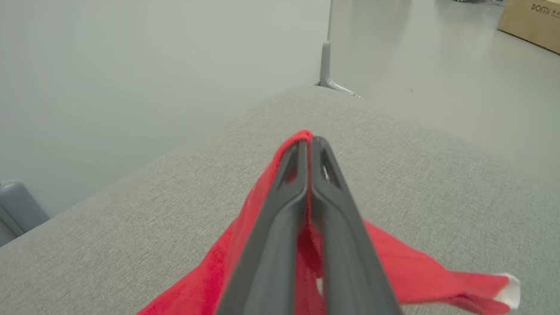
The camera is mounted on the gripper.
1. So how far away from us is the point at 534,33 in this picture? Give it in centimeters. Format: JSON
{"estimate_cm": 165.4}
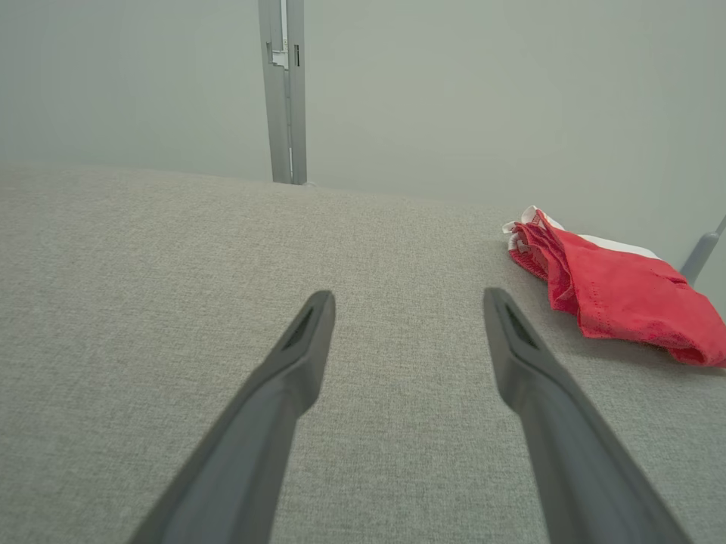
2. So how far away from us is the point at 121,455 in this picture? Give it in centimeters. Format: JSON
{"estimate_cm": 18.9}
